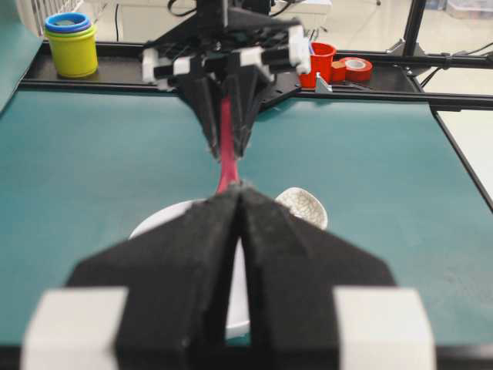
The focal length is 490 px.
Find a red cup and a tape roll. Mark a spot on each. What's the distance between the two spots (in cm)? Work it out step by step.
Red cup: at (324, 52), depth ≈ 85.0 cm
Tape roll: at (358, 68), depth ≈ 83.3 cm
Gap across the image ≈ 6.4 cm
Depth gap = 85.0 − 83.3 = 1.7 cm
Distance = √(gap across the image² + depth gap²) = √(6.4² + 1.7²) = 6.6 cm
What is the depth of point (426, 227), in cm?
54.5
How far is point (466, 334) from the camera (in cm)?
43.7
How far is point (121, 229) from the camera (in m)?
0.526
